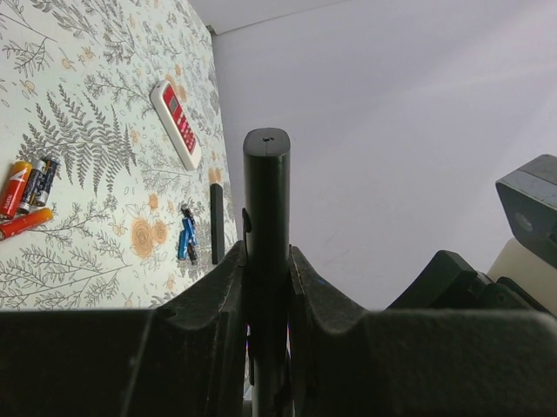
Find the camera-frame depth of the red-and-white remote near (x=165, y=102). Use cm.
It's roughly 46.1 centimeters from the lens.
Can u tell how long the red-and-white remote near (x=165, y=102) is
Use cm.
Around 13.3 centimeters long.
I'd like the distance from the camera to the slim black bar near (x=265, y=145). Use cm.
Around 9.2 centimeters.
